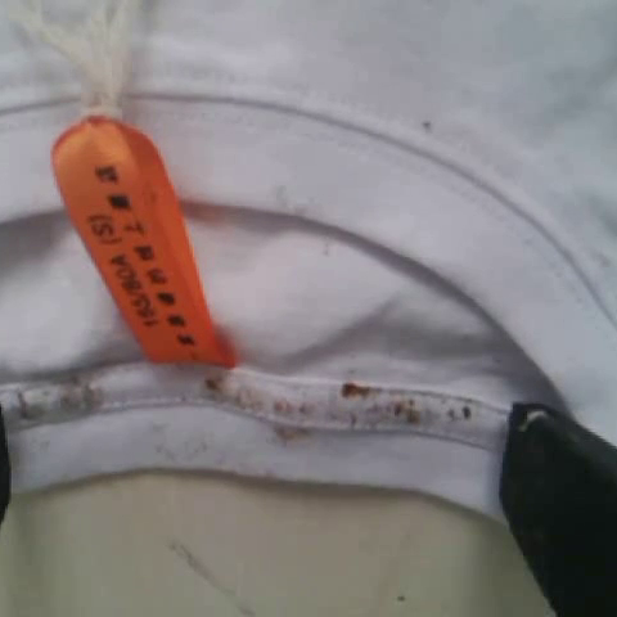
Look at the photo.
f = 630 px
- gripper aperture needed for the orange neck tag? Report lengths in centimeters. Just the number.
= 1.6
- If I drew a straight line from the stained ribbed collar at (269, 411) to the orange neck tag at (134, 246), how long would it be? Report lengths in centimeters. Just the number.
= 4.6
